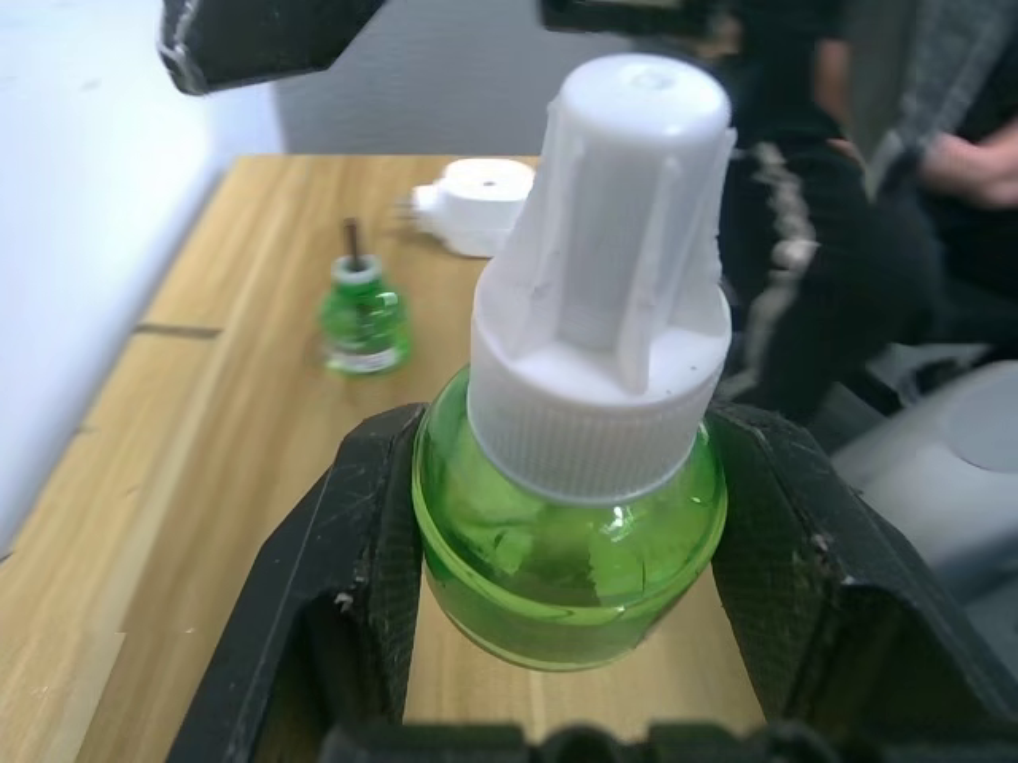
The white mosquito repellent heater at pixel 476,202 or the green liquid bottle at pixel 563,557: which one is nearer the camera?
The green liquid bottle
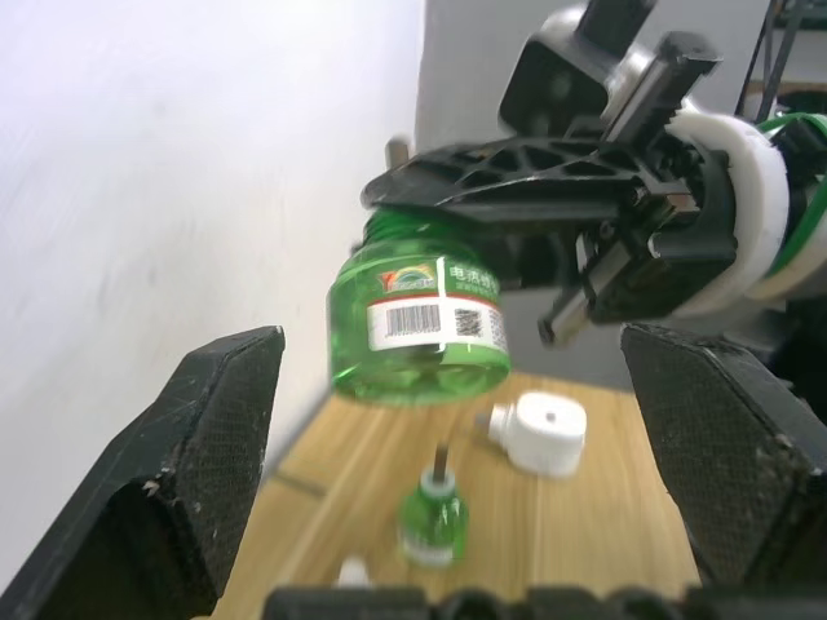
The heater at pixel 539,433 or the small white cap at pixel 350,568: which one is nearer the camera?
The small white cap
